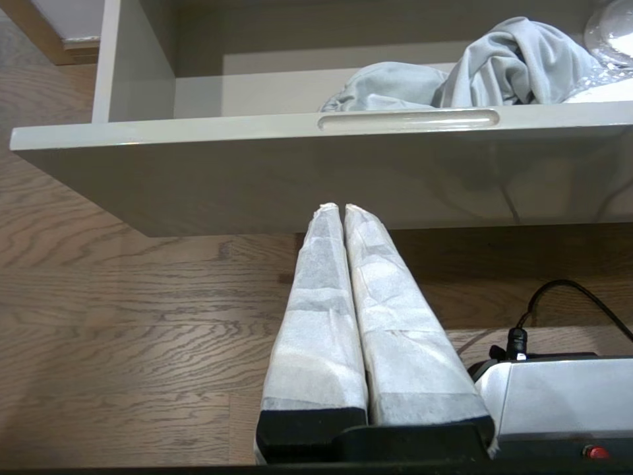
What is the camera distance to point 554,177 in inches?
14.37

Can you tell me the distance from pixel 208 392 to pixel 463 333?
1.683 feet

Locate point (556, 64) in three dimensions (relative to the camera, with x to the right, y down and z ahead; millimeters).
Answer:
(259, -187, 472)

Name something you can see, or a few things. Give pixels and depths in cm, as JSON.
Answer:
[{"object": "wood floor", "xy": [45, 297], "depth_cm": 87.9}]

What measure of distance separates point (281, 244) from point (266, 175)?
553 millimetres

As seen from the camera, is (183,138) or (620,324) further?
(620,324)

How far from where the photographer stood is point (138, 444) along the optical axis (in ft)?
2.635

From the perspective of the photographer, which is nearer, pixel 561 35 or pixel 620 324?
pixel 561 35

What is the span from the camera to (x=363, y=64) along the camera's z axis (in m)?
0.550

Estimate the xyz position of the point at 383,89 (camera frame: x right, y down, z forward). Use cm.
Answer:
(7.3, -16.4, 47.9)

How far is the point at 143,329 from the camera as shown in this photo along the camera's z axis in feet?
2.805

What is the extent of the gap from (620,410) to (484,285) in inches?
13.16

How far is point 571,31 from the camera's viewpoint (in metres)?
0.554

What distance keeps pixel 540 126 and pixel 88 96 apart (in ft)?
3.384

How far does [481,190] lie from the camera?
1.259ft

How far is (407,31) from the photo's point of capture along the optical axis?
561 mm

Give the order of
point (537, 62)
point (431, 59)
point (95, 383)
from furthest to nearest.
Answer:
1. point (95, 383)
2. point (431, 59)
3. point (537, 62)

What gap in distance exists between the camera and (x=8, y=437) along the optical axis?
2.651 ft
